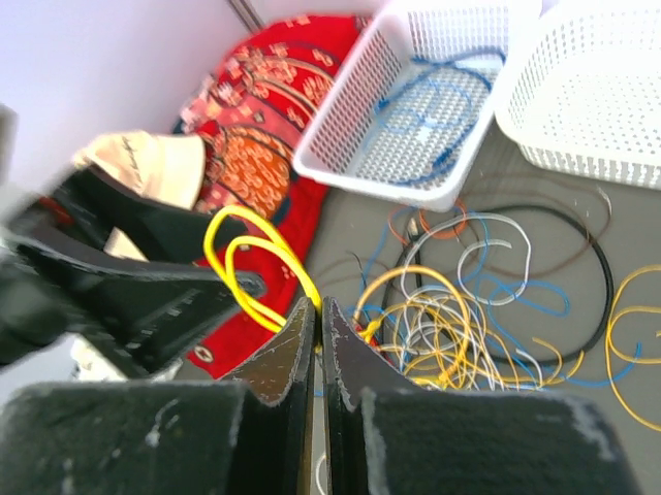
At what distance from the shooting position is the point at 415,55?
0.718 metres

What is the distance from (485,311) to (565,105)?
32.1 centimetres

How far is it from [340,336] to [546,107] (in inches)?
23.96

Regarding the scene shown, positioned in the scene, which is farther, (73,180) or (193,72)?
(193,72)

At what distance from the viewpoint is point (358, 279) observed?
598mm

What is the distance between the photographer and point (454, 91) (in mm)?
661

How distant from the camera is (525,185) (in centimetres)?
54.4

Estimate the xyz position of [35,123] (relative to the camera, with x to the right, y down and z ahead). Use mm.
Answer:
(-471, -204, 639)

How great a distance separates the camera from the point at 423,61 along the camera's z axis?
714 mm

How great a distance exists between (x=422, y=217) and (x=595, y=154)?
0.739 feet

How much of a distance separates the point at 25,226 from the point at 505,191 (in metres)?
0.536

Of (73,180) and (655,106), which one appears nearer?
(73,180)

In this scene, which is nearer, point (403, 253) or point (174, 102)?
point (403, 253)

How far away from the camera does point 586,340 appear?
437mm

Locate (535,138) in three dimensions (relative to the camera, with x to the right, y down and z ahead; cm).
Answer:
(24.1, -13.2, 47.2)

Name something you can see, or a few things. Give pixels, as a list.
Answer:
- yellow cable [301, 273]

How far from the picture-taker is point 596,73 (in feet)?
1.849

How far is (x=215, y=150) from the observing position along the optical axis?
0.634 metres
